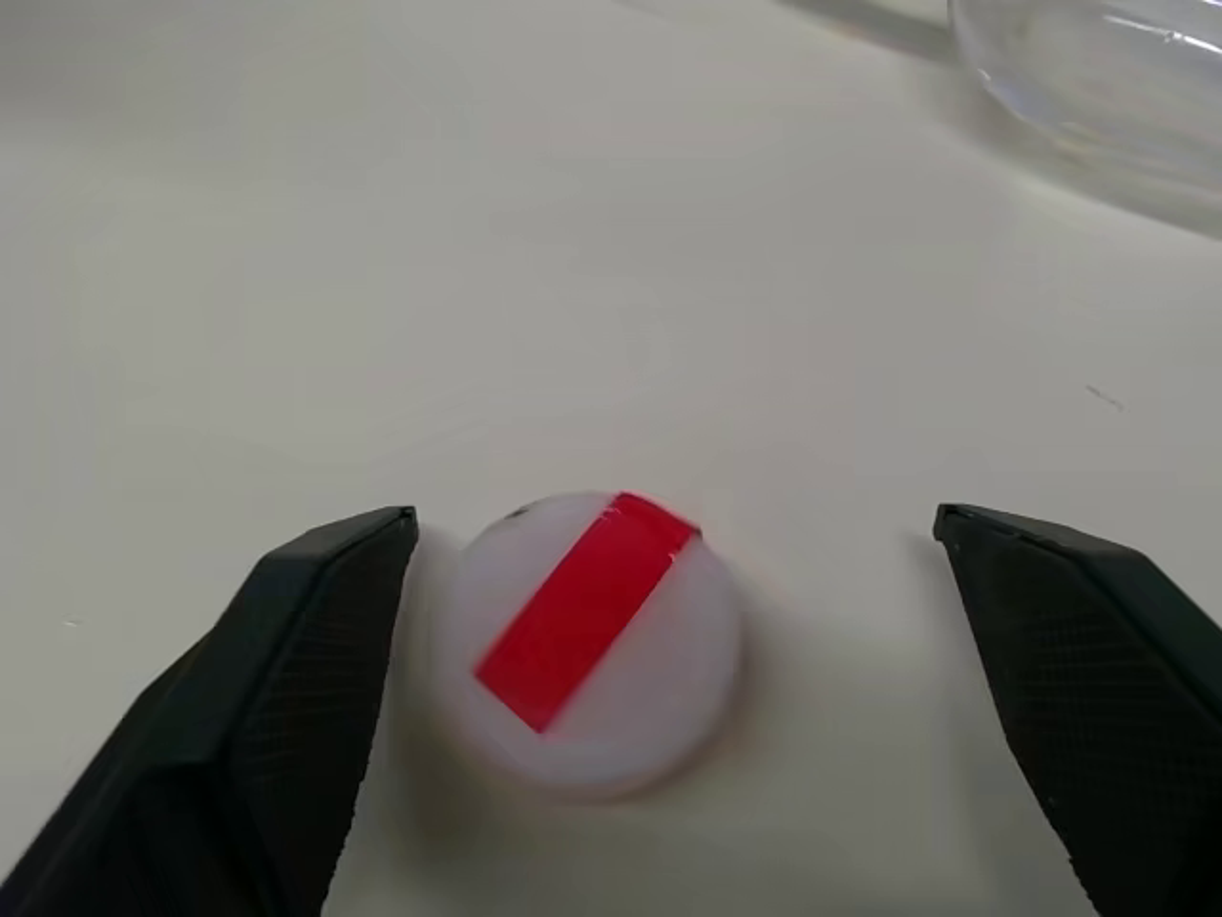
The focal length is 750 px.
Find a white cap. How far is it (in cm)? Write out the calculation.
Position in the image: (596, 646)
Edge pixels: (455, 573), (723, 716)
Span in the image = sqrt((723 - 455)**2 + (716 - 573)**2) = 304 px
Real span ~ 3.5 cm
Depth = focal length * real span / span in the image = 750 * 3.5 / 304 = 8.6 cm
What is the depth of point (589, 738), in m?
0.08
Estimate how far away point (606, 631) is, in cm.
8.4
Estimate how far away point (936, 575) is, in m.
0.10
